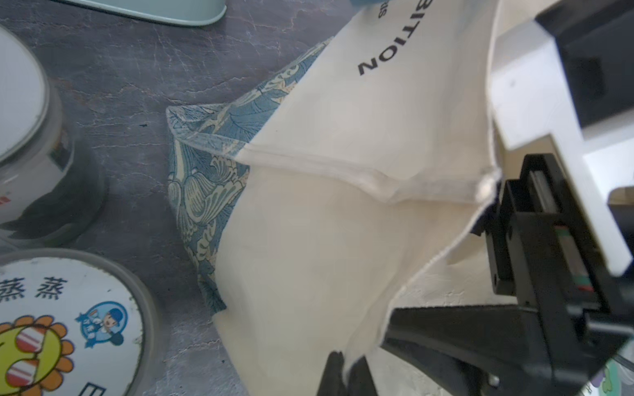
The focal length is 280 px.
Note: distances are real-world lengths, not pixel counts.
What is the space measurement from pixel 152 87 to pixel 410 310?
273mm

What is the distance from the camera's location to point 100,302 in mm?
130

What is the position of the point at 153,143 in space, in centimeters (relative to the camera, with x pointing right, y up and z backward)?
(-13.5, 4.2, -24.6)

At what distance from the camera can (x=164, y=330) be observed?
8.05 inches

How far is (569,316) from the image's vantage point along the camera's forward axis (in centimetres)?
8.5

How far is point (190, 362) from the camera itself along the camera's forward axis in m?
0.203

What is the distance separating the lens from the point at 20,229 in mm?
167

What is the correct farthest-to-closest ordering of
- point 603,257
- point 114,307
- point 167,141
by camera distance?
point 167,141, point 114,307, point 603,257

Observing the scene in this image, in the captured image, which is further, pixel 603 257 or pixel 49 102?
pixel 49 102

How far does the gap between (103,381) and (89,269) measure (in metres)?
0.045

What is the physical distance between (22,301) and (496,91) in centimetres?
19.0

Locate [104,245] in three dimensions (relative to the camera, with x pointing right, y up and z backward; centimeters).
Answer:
(-14.9, -3.2, -21.1)

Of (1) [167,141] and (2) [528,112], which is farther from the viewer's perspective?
(1) [167,141]

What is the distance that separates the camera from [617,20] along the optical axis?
6.3 cm

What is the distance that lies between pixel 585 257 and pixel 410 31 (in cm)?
11.6

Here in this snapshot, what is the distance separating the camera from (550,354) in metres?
0.079

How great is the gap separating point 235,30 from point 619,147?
339 mm

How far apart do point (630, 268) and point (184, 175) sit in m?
0.251

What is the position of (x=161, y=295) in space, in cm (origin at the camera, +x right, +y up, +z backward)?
(-11.2, -6.7, -21.1)

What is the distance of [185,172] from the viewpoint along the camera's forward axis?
0.690 feet

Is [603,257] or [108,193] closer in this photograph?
[603,257]

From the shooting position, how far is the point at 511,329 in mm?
89

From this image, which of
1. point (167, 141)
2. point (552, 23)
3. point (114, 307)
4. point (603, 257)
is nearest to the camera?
point (552, 23)
